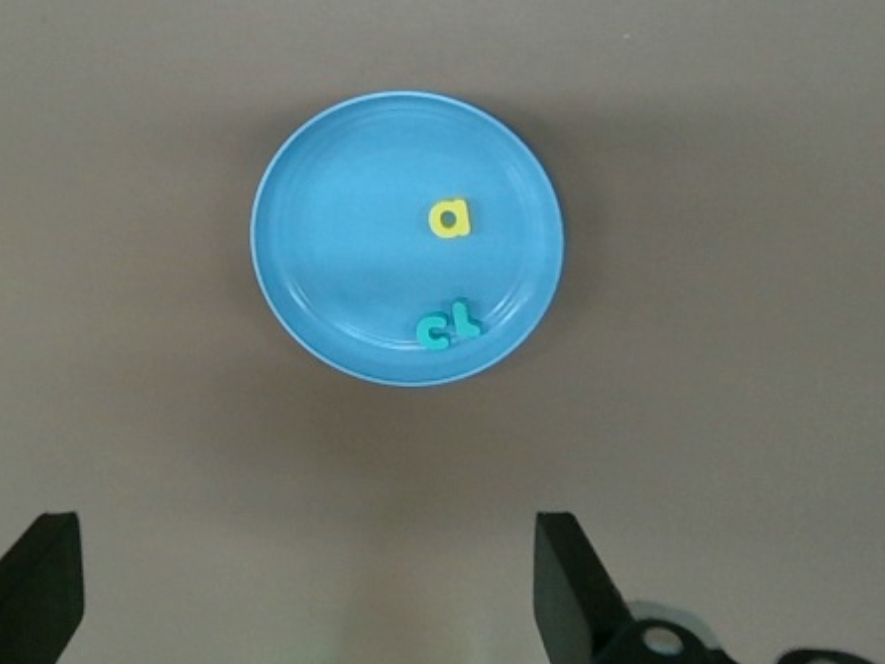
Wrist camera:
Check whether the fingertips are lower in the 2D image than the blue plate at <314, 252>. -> Yes.
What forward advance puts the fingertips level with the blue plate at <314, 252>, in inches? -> Looks like 13.9 in.
